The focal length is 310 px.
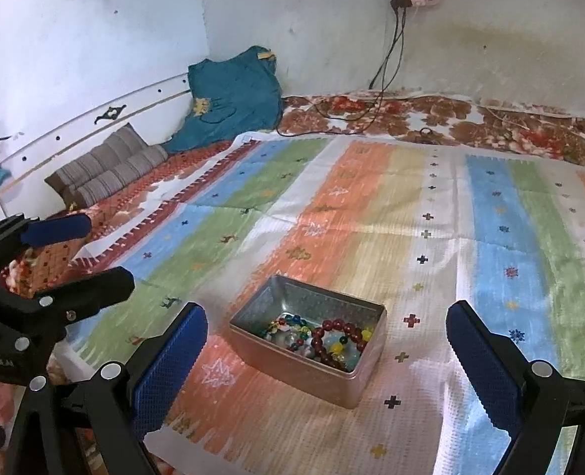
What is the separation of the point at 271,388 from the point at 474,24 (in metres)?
1.149

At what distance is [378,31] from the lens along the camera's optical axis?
2.943 feet

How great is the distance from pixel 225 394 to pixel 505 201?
582mm

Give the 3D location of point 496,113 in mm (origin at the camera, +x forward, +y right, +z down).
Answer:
(778, 656, -405)

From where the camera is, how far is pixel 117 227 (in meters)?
0.636

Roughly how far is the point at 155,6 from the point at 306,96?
0.807 meters

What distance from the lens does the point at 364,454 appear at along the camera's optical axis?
0.218m

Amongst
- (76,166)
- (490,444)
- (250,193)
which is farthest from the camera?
(76,166)

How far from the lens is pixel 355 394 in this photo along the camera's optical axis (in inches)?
10.13

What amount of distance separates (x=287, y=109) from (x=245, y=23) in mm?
506

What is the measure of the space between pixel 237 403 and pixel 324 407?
0.089m

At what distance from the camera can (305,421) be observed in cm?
26.0

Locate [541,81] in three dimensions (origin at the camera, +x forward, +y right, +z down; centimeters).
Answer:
(68.8, 83.9, -53.9)

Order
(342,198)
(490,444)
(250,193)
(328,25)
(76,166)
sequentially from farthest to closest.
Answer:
(328,25) > (76,166) > (250,193) > (342,198) > (490,444)

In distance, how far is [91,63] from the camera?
2.641 ft

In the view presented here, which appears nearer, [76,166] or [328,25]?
[76,166]

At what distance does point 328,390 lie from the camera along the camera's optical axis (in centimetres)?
26.3

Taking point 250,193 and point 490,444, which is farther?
point 250,193

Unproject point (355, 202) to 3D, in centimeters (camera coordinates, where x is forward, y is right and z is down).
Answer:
(57.6, 12.0, -6.6)

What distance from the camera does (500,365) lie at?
6.6 cm

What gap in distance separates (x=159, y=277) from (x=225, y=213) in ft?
0.640

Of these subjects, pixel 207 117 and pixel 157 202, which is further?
pixel 207 117

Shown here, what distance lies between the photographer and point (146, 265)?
50.5cm
